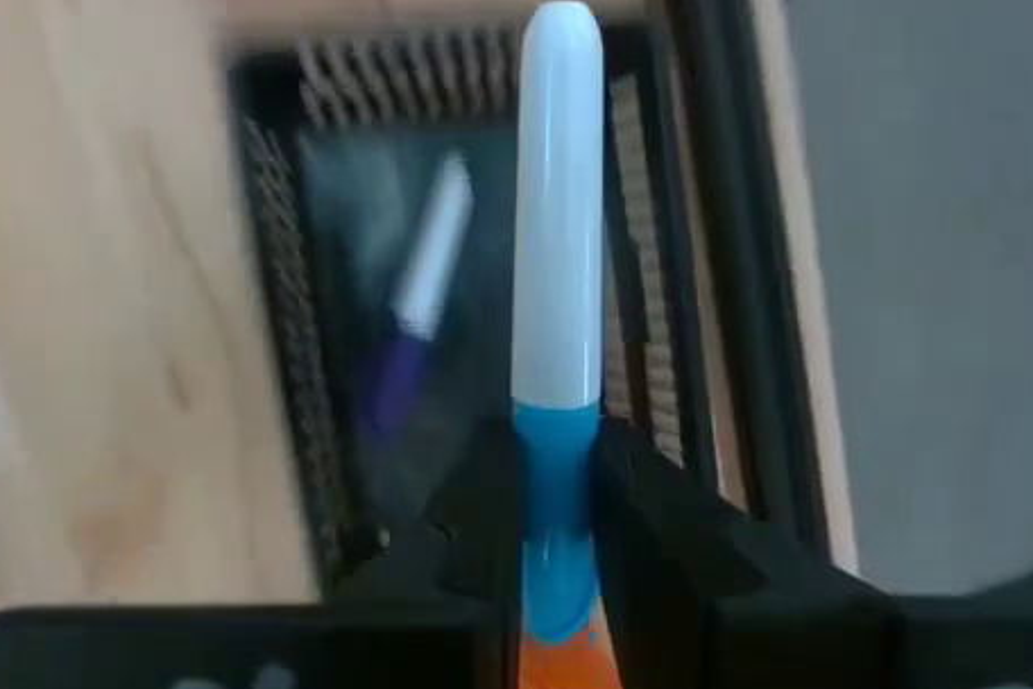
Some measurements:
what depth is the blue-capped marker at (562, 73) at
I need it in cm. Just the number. 8.8
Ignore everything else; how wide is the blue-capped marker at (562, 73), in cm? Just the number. 1.2
